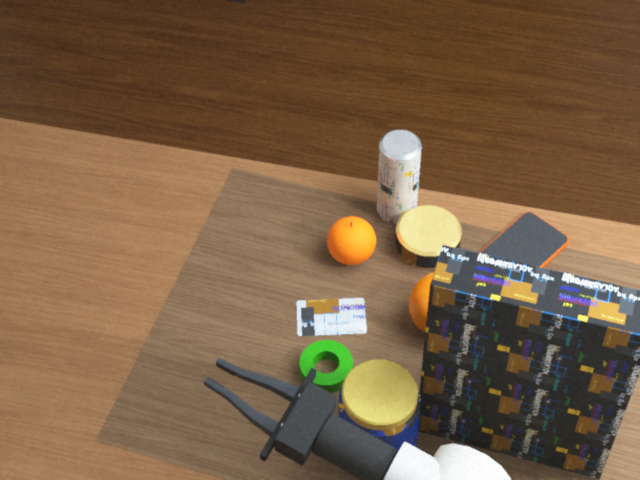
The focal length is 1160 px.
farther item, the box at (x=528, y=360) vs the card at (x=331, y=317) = card
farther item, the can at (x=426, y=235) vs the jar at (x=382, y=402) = can
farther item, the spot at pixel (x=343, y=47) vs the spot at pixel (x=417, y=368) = spot at pixel (x=343, y=47)
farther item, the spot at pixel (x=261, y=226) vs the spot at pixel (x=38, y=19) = spot at pixel (x=38, y=19)
